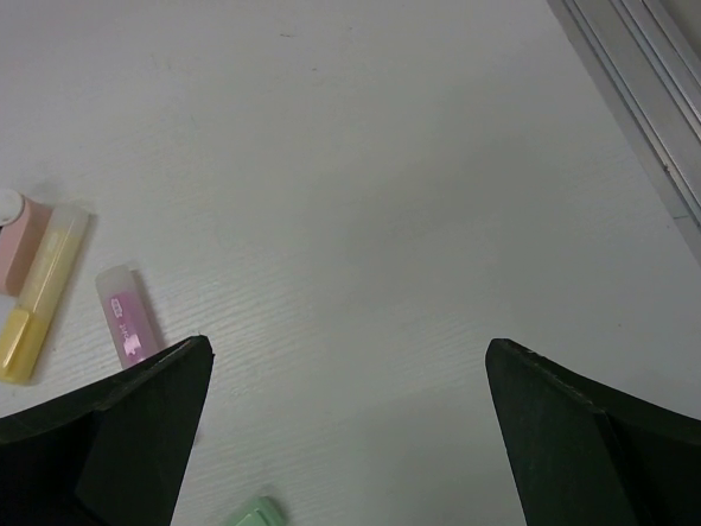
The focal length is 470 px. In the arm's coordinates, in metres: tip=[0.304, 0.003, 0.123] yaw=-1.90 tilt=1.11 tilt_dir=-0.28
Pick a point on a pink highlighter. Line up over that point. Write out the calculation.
Pink highlighter: pixel (125, 309)
Going straight down, the gripper lands at: (370, 374)
Error right in the picture: about -0.146 m
Error up in the picture: about 0.039 m
Picture right, in the arm's axes = (cos(yaw), sin(yaw)) = (cos(-1.90), sin(-1.90)) = (-0.323, -0.946)
Picture up, in the arm's axes = (-sin(yaw), cos(yaw)) = (0.946, -0.323)
Move = error right * picture right + error up * picture up = -0.146 * (-0.323, -0.946) + 0.039 * (0.946, -0.323) = (0.084, 0.126) m
Goal = tip + move = (0.304, 0.003) + (0.084, 0.126) = (0.388, 0.129) m
Length of the move = sqrt(0.084^2 + 0.126^2) = 0.151 m
Already lined up (within 0.02 m)? 0.151 >= 0.02, so no
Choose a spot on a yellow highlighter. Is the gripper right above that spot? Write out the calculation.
Yellow highlighter: pixel (24, 333)
Going straight down, the gripper lands at: (370, 374)
Error right in the picture: about -0.210 m
Error up in the picture: about 0.025 m
Picture right, in the arm's axes = (cos(yaw), sin(yaw)) = (cos(-1.90), sin(-1.90)) = (-0.323, -0.946)
Picture up, in the arm's axes = (-sin(yaw), cos(yaw)) = (0.946, -0.323)
Move = error right * picture right + error up * picture up = -0.210 * (-0.323, -0.946) + 0.025 * (0.946, -0.323) = (0.091, 0.191) m
Goal = tip + move = (0.304, 0.003) + (0.091, 0.191) = (0.395, 0.194) m
Length of the move = sqrt(0.091^2 + 0.191^2) = 0.212 m
Lined up (within 0.02 m)? 0.212 >= 0.02, so no
